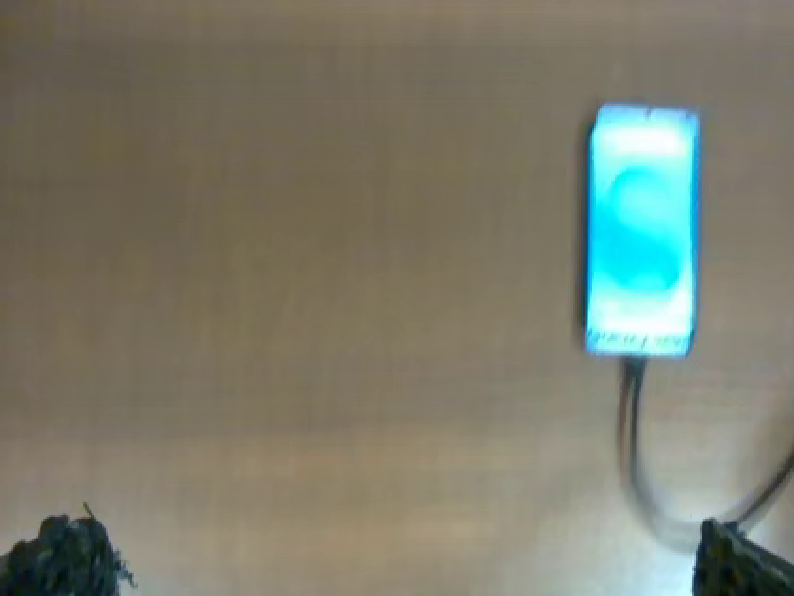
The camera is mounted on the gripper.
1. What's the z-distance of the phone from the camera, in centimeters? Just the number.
41.5
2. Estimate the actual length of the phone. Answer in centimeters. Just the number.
17.5
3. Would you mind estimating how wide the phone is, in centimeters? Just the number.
7.6
